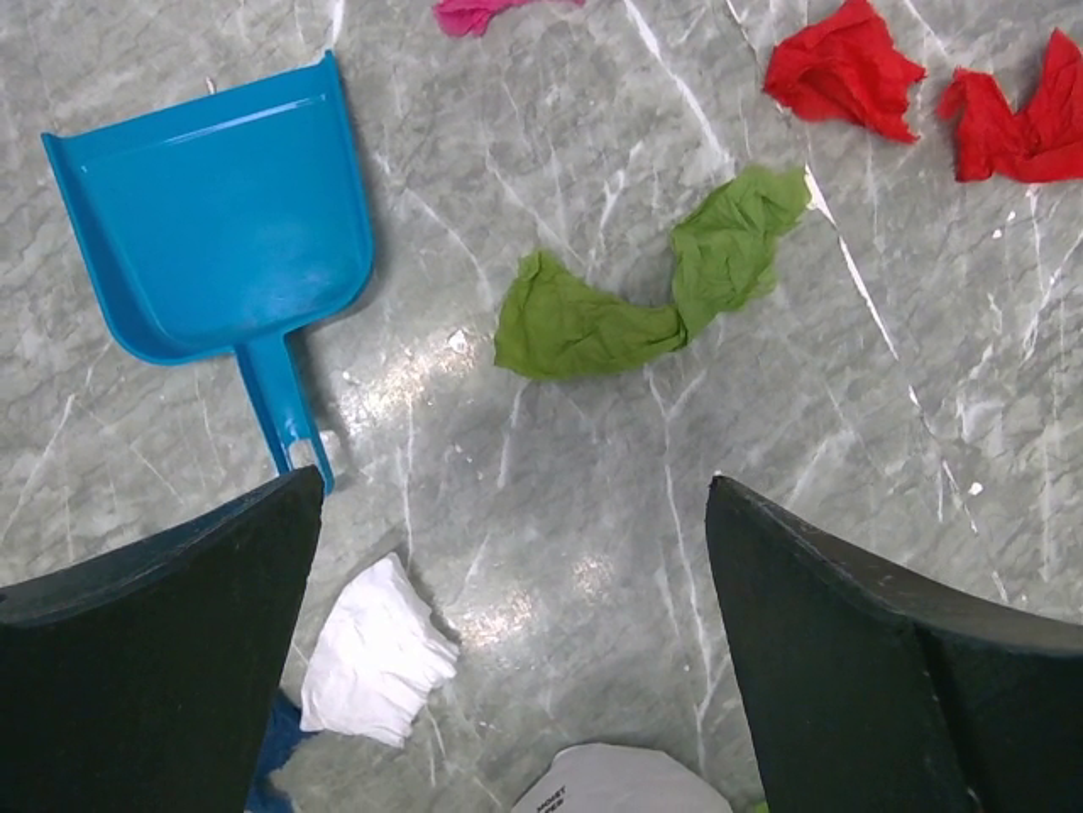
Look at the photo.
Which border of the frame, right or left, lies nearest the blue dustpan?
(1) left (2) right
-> (1) left
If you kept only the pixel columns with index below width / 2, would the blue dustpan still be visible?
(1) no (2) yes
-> (2) yes
